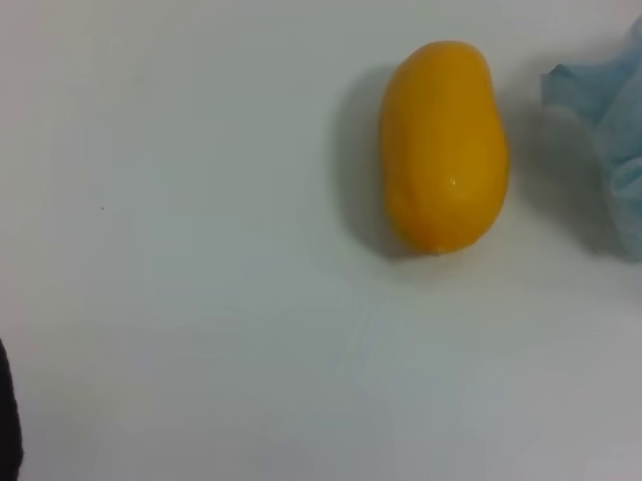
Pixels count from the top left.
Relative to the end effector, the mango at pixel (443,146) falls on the right.
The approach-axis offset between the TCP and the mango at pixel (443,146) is 18.0 centimeters.
